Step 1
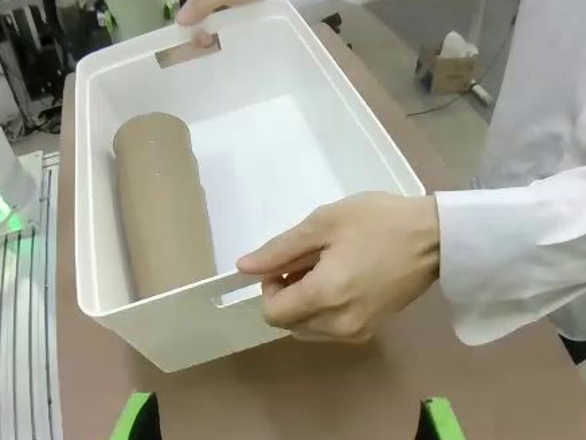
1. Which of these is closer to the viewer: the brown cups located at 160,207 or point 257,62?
brown cups located at 160,207
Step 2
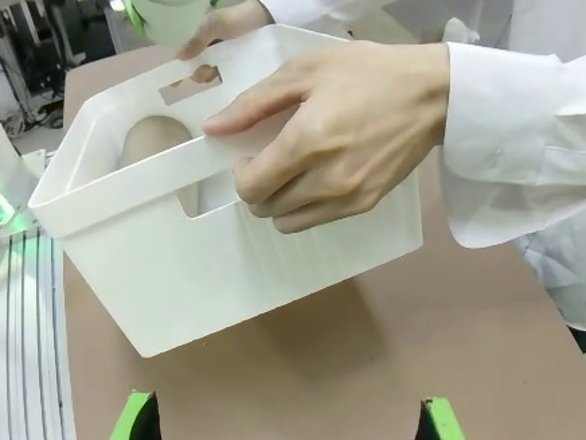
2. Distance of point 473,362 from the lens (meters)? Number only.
0.510
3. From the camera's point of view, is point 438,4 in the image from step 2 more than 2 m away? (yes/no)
Yes
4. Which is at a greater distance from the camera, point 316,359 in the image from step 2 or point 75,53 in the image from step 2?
point 75,53 in the image from step 2
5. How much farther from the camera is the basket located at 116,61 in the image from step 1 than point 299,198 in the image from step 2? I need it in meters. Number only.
0.270
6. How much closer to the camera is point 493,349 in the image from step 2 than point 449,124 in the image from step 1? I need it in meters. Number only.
1.784
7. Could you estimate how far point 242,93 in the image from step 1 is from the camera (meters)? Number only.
0.595
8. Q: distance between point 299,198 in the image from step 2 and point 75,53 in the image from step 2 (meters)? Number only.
2.730
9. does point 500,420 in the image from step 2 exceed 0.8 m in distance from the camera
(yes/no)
No
